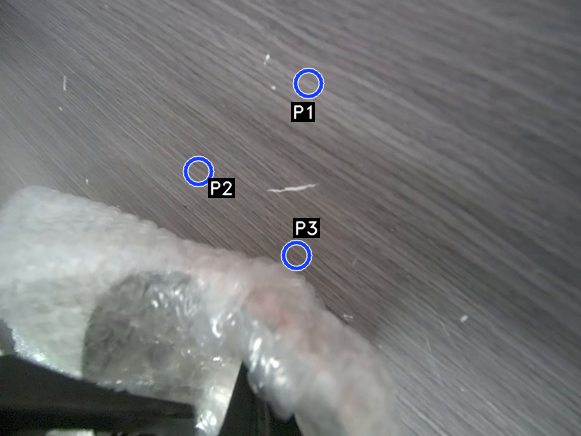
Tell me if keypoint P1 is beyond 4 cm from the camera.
yes
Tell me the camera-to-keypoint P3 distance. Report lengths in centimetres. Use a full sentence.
Measured from the camera, keypoint P3 is 11.9 cm away.
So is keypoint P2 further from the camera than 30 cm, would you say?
no
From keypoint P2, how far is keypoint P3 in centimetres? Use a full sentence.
From keypoint P2 to keypoint P3 it is 6.7 cm.
